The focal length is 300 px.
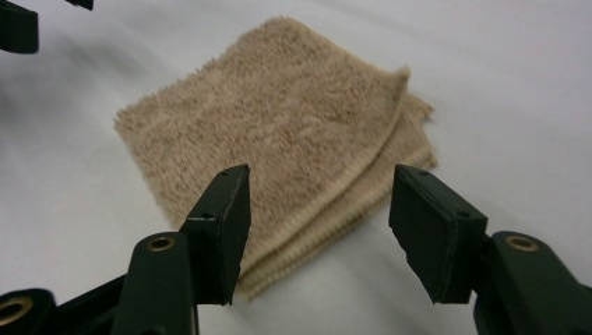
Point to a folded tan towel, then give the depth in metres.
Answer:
(279,119), 0.171 metres

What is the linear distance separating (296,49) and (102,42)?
6.86 inches

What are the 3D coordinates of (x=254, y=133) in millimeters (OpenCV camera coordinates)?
(-23, -19, 169)

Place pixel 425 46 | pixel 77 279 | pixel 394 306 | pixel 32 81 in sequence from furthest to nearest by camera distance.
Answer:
pixel 32 81, pixel 425 46, pixel 77 279, pixel 394 306

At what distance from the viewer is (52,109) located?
217mm

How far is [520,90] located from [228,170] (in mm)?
160

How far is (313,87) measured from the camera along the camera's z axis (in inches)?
7.05

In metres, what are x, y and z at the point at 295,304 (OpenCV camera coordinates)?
(0.000, 0.056, 0.123)

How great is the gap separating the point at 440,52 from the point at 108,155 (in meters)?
0.212

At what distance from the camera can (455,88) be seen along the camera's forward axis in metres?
0.167

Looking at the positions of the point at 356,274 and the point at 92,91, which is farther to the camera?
the point at 92,91

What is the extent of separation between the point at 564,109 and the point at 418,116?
70mm

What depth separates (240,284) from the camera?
0.131 meters

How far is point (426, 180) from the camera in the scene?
84 mm

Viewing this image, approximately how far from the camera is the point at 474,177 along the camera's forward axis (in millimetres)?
138

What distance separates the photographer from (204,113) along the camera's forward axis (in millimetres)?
184

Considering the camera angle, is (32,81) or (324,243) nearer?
(324,243)

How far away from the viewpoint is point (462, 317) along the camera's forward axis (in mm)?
110
